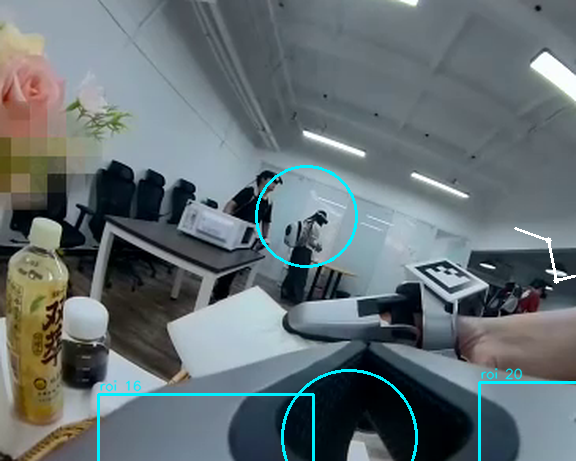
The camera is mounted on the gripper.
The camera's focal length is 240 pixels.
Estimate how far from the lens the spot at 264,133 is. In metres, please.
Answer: 4.38
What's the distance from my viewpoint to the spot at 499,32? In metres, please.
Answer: 1.35
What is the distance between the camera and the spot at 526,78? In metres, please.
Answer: 1.55
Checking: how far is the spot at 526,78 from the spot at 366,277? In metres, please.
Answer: 4.23
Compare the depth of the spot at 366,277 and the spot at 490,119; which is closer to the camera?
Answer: spot at 490,119
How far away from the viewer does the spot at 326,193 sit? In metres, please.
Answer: 4.83
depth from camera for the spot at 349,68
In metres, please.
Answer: 3.12
